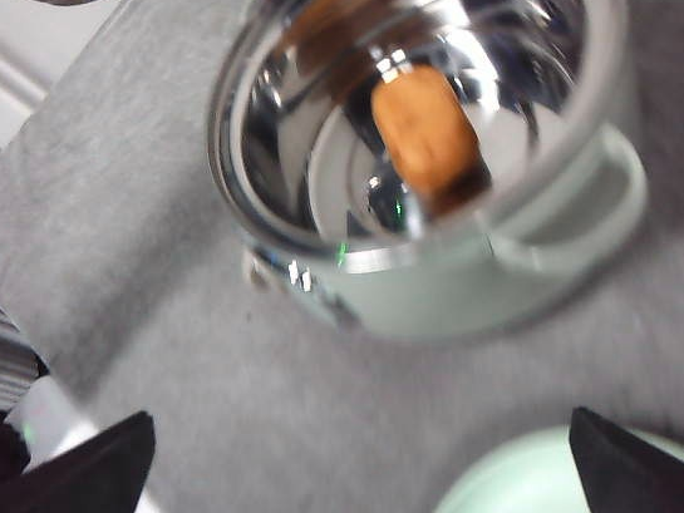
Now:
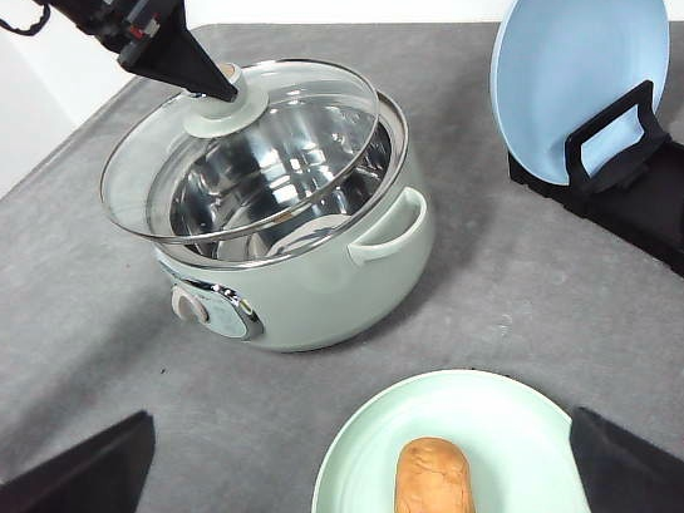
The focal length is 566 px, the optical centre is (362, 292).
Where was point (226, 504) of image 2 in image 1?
out of view
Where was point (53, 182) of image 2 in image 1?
[139, 23]
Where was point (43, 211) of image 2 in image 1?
[128, 65]
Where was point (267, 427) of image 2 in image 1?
[363, 431]
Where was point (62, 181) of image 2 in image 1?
[148, 22]
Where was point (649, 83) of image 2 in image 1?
out of view
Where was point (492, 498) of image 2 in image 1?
out of view
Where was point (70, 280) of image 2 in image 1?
[155, 169]
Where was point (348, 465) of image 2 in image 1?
out of view
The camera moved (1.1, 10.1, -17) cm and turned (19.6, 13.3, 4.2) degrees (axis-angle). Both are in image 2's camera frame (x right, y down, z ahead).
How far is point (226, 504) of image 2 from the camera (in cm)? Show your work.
Same point in image 1: out of view, so can't triangulate
Depth by eye ≈ 45.3 cm
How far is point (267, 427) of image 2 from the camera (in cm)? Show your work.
Same point in image 1: (363, 431)
Lens distortion: small
Without the rotation = (363, 431) rotated by (-19.6, -13.3, -4.2) degrees = (237, 678)
Parallax in y = 678 - 427 = 251 px
Pixels from centre = 678 - 292 = 386 px
Depth = (focal length * move down - pixels from centre * move ahead) / parallax = (566 * 10.1 - 386 * (-17)) / 251 = (5716.6 - (-6562)) / 251 = 12278.6 / 251 = 48.9 cm
